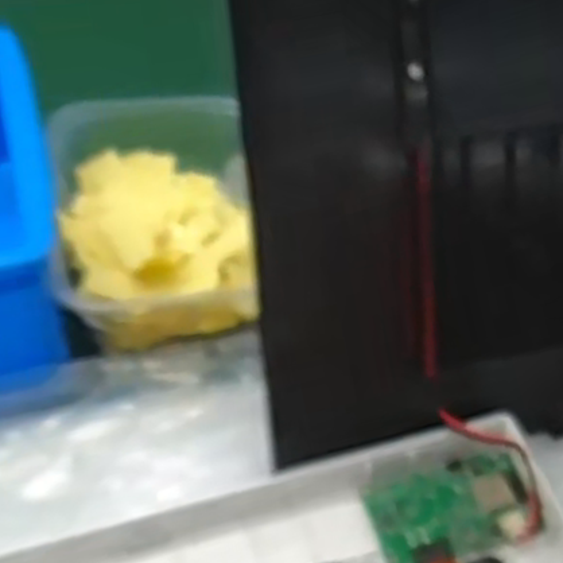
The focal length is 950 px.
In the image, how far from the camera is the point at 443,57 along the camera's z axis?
340 mm

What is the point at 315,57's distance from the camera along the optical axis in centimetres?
33.2

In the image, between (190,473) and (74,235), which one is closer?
(190,473)

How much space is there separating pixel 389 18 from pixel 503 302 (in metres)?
0.124

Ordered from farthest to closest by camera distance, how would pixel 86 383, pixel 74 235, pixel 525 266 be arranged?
pixel 74 235
pixel 86 383
pixel 525 266

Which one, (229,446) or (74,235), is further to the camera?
(74,235)

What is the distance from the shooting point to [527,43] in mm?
349

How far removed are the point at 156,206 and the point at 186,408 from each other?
0.121 metres

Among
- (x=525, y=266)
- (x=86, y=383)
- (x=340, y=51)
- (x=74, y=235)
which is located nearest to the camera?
(x=340, y=51)

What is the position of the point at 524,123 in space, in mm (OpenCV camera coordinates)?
(94, -61, 358)

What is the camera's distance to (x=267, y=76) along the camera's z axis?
33.1 cm

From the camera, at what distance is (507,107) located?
0.354 metres

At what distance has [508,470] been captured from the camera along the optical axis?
0.384 m

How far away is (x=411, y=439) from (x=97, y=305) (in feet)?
0.489

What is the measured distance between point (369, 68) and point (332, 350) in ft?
0.357

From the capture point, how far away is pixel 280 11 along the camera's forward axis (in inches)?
12.76

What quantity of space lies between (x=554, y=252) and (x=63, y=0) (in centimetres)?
84.6

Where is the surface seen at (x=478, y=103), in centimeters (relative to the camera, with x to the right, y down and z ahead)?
(7.4, -6.7, 34.9)

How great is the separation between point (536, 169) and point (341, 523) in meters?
0.157

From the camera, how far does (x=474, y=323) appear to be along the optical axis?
1.239 feet

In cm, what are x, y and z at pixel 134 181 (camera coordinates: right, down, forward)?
(-7.6, -5.3, 50.5)

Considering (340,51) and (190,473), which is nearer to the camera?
(340,51)

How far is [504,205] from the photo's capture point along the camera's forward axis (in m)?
0.369
